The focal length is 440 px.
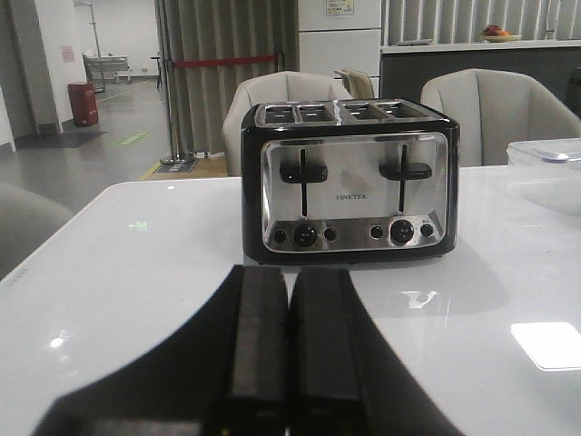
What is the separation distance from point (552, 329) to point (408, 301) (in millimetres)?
132

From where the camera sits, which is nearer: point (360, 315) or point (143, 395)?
point (143, 395)

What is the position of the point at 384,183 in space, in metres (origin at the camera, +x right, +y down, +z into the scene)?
(0.108, -0.016, 0.516)

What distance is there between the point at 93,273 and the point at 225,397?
0.549m

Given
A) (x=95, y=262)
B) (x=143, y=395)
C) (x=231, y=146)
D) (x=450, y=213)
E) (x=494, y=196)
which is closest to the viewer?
(x=143, y=395)

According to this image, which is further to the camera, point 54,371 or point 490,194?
point 490,194

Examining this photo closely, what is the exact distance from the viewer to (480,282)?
50.7 cm

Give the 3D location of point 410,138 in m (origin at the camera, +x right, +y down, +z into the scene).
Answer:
(0.134, -0.066, 0.498)

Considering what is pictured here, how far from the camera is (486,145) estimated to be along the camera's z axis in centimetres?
139.1

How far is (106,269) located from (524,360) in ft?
1.565

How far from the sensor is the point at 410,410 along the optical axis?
0.224 ft

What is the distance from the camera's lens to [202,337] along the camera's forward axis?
8.4cm

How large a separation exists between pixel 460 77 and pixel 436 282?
1.049 metres

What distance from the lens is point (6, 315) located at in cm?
47.9

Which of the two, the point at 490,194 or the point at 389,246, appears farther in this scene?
the point at 490,194

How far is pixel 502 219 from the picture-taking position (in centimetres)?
68.0

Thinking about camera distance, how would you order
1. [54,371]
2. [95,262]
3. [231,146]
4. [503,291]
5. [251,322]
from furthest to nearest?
[231,146]
[95,262]
[503,291]
[54,371]
[251,322]

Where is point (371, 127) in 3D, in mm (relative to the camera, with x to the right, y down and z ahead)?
(90, -78, 497)

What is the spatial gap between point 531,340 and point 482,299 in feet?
0.233

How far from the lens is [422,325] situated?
434 mm

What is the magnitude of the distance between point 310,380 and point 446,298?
17.36 inches

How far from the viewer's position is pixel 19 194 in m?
0.712

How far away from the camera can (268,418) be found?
0.229ft
